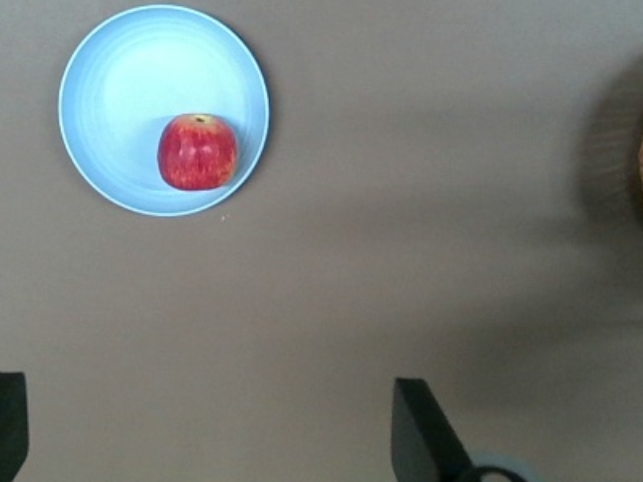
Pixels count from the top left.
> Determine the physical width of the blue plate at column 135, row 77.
0.201 m, roughly.
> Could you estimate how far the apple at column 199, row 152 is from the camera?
0.548 m, roughly.
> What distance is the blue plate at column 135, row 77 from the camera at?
About 0.596 m.
